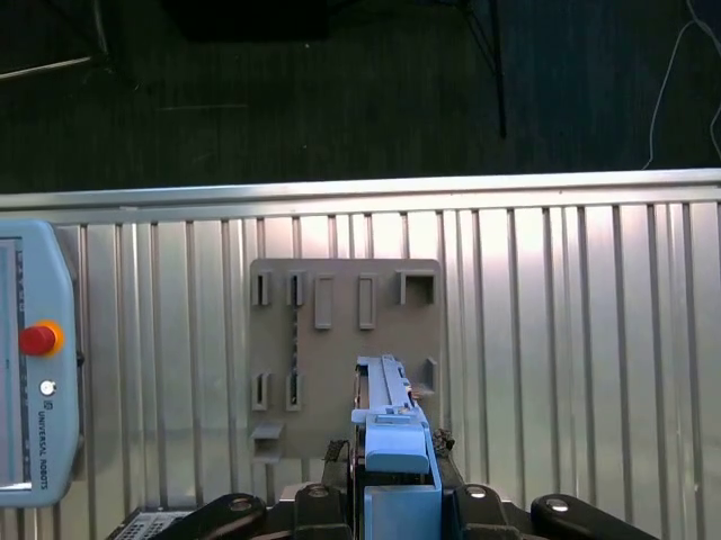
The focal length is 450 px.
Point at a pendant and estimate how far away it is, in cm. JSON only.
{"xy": [34, 372], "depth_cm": 44.5}
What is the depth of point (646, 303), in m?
0.493
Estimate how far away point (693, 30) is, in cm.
137.2
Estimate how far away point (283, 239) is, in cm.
49.1
